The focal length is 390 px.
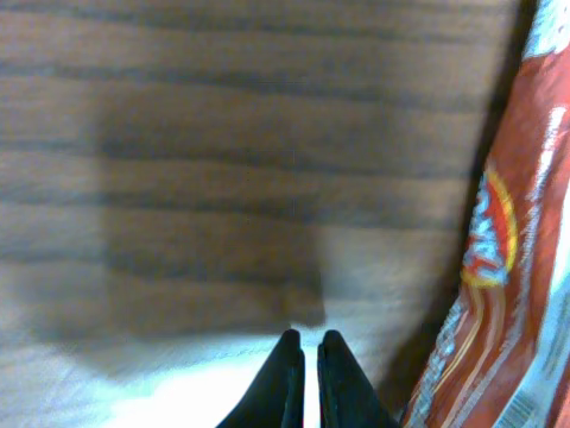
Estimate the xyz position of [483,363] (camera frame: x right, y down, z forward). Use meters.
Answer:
(0.058, 0.044, 0.109)

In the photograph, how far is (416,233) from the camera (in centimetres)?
10.3

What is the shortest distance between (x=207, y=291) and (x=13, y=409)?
54 millimetres

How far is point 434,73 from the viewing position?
0.313ft

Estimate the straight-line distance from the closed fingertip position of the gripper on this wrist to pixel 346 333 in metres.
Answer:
0.016

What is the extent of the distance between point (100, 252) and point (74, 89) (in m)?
0.036

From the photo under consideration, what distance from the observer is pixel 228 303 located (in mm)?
99

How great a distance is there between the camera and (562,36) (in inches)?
3.70

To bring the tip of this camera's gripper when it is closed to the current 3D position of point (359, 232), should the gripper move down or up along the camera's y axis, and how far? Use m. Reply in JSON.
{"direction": "up", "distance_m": 0.029}

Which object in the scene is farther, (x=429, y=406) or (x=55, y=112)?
(x=429, y=406)

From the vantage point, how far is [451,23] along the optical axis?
9.4cm

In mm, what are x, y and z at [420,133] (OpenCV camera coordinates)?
(35, -21, 98)

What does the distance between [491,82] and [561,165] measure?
0.099 feet

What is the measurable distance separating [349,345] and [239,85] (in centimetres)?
7.4

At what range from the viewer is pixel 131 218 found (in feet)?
0.301

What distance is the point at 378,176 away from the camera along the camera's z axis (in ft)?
0.322

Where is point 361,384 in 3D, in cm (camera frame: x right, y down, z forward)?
(1.3, 2.9, 6.5)

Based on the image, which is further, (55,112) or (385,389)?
(385,389)

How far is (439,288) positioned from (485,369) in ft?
0.094

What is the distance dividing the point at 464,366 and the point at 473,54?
0.087 m

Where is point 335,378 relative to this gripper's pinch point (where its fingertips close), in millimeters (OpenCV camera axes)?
(4, -4, -27)

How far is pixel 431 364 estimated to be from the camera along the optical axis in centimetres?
11.0

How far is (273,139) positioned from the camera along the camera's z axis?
9.3 cm

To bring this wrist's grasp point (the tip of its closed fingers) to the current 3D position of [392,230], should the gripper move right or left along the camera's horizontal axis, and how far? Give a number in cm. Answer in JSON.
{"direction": "right", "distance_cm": 2.4}
